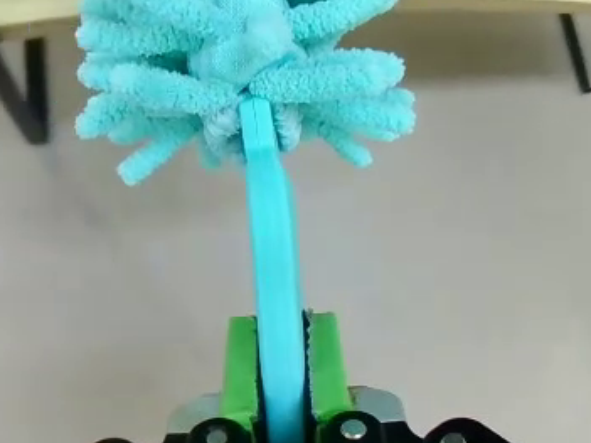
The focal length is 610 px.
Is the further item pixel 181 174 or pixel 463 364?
pixel 463 364

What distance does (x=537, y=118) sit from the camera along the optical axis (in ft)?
1.407

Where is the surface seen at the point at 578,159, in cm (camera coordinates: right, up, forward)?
(21.9, 4.5, 43.7)

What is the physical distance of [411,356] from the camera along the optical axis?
383mm

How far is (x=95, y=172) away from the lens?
337 mm

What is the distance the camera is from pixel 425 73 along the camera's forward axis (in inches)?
15.92

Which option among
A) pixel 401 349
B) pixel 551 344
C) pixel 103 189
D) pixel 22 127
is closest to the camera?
pixel 22 127

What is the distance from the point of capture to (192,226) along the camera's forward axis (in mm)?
351

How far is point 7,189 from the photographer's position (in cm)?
32.1

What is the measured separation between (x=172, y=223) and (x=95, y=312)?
0.224 feet

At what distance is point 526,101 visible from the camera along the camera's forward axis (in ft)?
1.401

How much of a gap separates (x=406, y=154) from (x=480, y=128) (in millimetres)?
64

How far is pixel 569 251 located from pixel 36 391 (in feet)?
1.230

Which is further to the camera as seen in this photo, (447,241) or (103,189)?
(447,241)

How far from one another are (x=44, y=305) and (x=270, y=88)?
0.254 meters

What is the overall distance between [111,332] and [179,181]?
0.316 feet

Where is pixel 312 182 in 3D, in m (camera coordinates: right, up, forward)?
(0.011, 0.024, 0.374)

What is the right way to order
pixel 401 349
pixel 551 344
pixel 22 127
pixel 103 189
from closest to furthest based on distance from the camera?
pixel 22 127, pixel 103 189, pixel 401 349, pixel 551 344

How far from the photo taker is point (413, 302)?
0.386 metres

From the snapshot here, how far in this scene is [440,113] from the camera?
1.327ft

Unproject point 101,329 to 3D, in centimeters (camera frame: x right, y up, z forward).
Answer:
(-10.9, -6.2, 33.1)

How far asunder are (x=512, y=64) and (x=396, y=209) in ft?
0.494

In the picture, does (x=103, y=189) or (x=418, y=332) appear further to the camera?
(x=418, y=332)
